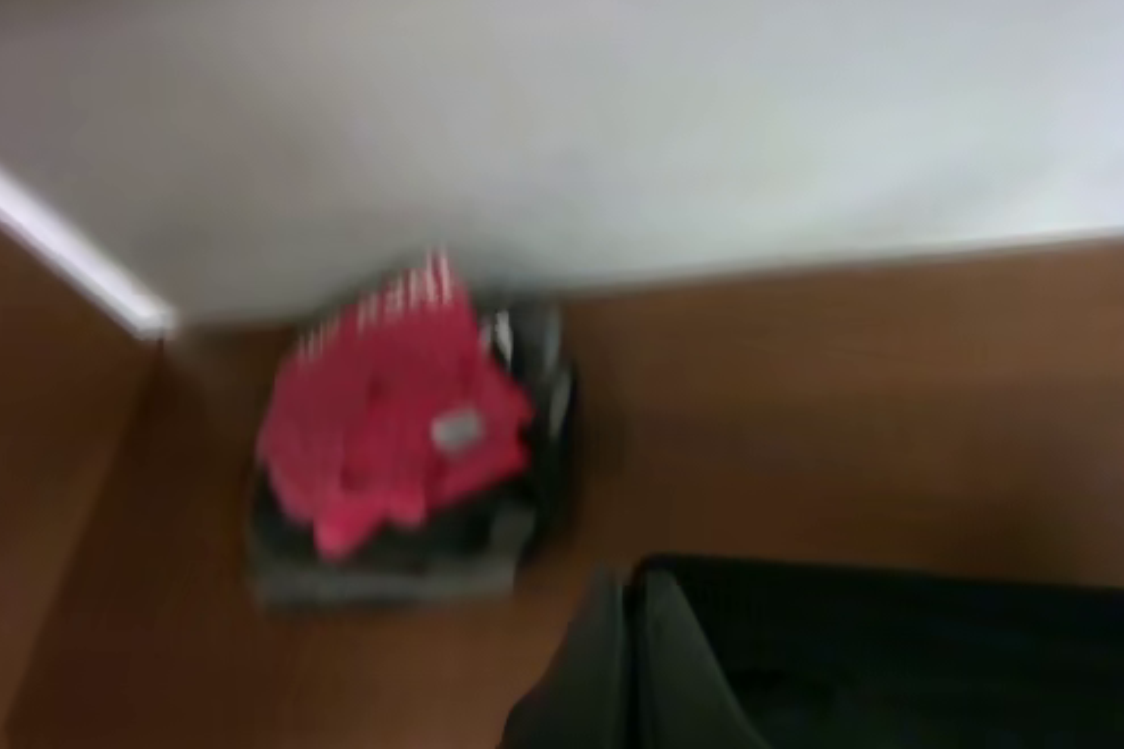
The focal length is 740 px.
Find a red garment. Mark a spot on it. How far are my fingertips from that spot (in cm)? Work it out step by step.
Where the fingertips would meet: at (634, 602), depth ≈ 9.5 cm
Red garment: at (391, 373), depth ≈ 58.4 cm
Forward = object depth − fingertip depth = 58.4 − 9.5 = 48.9 cm
Right of the fingertips ≈ -19.7 cm
Down from the fingertips ≈ -0.8 cm
Distance = √(forward² + right² + down²) = √(48.9² + (-19.7)² + (-0.8)²) = 52.7 cm
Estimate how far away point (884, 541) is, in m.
0.585
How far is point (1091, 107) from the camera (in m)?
0.578
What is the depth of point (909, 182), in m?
0.646
